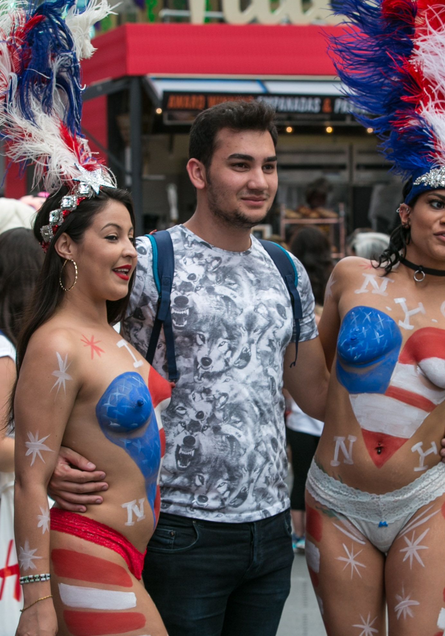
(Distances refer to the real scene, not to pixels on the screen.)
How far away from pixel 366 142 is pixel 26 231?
43.2 feet

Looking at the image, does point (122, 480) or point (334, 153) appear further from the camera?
point (334, 153)

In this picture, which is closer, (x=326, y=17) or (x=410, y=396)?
(x=410, y=396)

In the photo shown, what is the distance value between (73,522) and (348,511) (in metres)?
0.78

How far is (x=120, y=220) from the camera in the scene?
2.98 meters

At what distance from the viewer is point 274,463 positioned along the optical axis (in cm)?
317

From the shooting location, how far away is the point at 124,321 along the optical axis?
10.4 ft

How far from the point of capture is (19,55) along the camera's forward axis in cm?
312

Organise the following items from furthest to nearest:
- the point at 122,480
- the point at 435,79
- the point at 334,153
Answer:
the point at 334,153, the point at 435,79, the point at 122,480

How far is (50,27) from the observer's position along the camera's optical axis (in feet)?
10.2

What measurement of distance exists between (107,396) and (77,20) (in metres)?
0.97

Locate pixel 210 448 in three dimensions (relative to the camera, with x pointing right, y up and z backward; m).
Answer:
(-0.03, -0.32, -3.08)

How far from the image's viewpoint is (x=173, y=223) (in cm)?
1673

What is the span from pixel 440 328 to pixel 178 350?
0.69m

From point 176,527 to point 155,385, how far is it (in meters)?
0.35

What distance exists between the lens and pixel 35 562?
274cm

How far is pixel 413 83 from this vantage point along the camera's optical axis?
342cm

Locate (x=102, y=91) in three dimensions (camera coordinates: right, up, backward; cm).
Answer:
(-143, 268, -1535)

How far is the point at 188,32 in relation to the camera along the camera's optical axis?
14.5 m

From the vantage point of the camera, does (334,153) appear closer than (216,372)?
No

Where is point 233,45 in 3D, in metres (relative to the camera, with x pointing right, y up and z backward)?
(0.12, 3.07, -14.61)

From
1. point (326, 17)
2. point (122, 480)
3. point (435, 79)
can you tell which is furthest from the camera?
point (326, 17)

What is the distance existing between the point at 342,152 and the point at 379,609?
1378 centimetres
